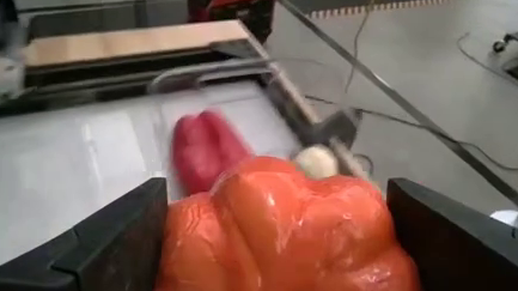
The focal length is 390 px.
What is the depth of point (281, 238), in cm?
8.7
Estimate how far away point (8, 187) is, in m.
0.351
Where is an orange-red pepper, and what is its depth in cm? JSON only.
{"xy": [280, 236], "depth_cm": 8.7}
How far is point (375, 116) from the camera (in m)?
2.034
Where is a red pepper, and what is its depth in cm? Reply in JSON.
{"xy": [203, 146], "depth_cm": 28.7}
